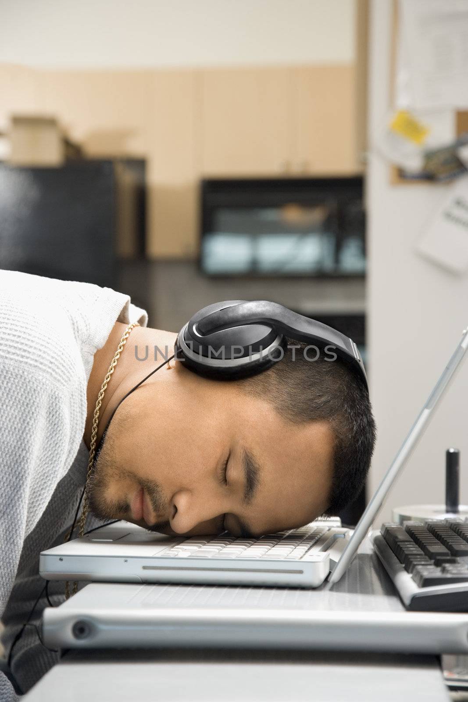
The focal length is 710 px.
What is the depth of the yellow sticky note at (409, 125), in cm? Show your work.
Edge pixels: (391, 118), (427, 136)
Actual size: about 10.6 cm
Size in pixels = sqrt((427 - 391)^2 + (136 - 118)^2) = 40 px
Depth = focal length * actual size / size in pixels = 710 * 10.6 / 40 = 188.2 cm
